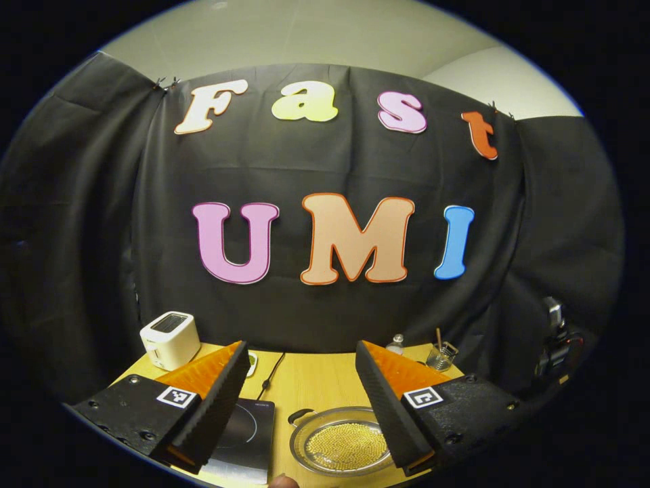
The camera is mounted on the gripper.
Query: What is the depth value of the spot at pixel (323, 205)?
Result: 614 mm
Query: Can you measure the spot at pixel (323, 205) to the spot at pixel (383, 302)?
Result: 406 mm
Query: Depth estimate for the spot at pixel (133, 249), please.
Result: 592 mm
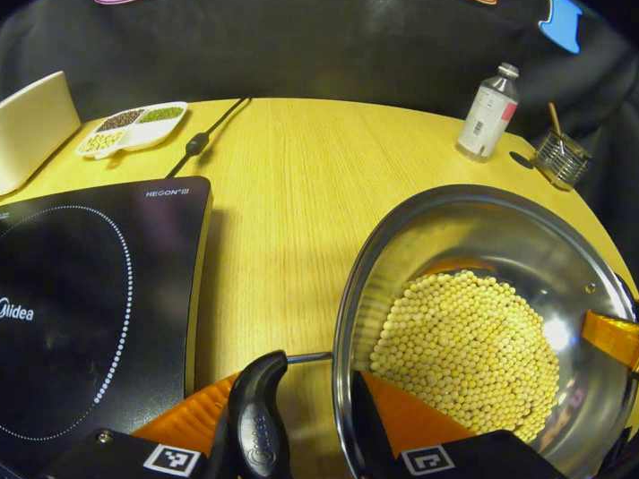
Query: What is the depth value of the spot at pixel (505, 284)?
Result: 196 mm
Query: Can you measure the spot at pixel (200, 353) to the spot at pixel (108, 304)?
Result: 68 mm
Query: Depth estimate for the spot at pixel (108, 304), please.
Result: 118 mm
